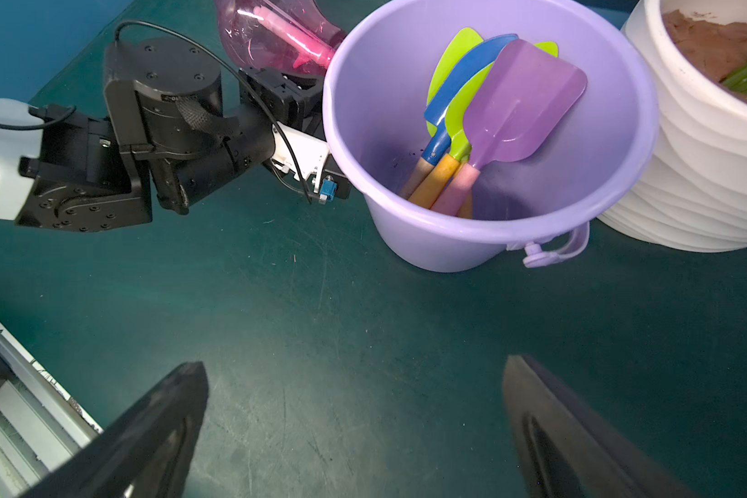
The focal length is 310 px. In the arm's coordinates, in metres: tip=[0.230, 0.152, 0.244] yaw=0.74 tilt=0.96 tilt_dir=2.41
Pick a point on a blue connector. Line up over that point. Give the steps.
Blue connector: pixel (329, 186)
Where the gripper would land: (381, 390)
Offset right in the image ≈ -0.038 m
Offset up in the image ≈ 0.160 m
Image right, in the arm's axes = (cos(yaw), sin(yaw)) = (cos(0.74), sin(0.74)) = (0.738, 0.674)
Image up, in the arm's axes = (-sin(yaw), cos(yaw)) = (-0.674, 0.738)
Move = offset right · image right + offset up · image up = -0.038 · (0.738, 0.674) + 0.160 · (-0.674, 0.738) = (-0.136, 0.092) m
Goal = tip + move = (0.230, 0.152) + (-0.136, 0.092) = (0.094, 0.244) m
Distance to move = √((-0.136)² + 0.092²) = 0.164 m
Lined up to begin with (within 0.02 m)? 0.164 ≥ 0.02, so no
